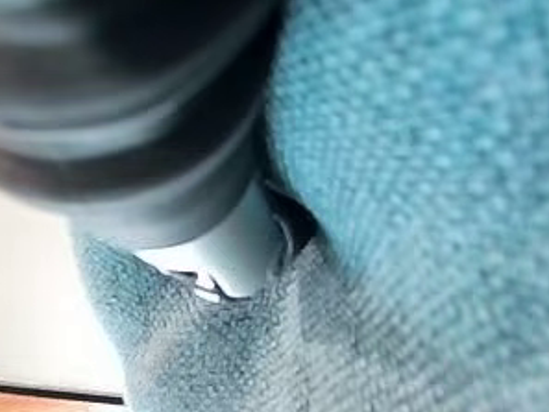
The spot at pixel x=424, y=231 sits 10.4cm from the camera.
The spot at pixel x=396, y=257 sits 10.9cm from the camera.
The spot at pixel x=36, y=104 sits 8.4cm from the camera.
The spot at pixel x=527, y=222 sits 9.1cm from the camera.
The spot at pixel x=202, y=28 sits 5.3cm from the camera.
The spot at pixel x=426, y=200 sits 10.2cm from the camera.
